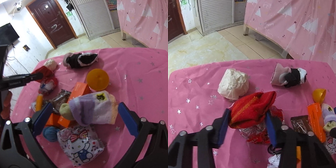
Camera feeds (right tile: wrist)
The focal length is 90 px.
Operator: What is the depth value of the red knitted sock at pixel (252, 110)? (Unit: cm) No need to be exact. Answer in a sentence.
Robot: In this image, the depth of the red knitted sock at pixel (252, 110) is roughly 10 cm.
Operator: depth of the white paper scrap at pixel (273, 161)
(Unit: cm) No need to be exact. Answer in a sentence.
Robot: Relative to the camera, the white paper scrap at pixel (273, 161) sits at a depth of 10 cm.
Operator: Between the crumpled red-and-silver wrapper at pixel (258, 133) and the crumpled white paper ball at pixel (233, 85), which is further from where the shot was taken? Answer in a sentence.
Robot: Of the crumpled white paper ball at pixel (233, 85) and the crumpled red-and-silver wrapper at pixel (258, 133), the more remote from the camera is the crumpled white paper ball.
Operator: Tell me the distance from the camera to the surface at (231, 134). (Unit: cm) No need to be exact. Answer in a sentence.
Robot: Along the camera's viewing axis, the surface at (231, 134) is 13 cm out.
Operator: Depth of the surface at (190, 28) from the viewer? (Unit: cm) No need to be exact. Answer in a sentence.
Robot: The z-distance from the camera to the surface at (190, 28) is 160 cm.
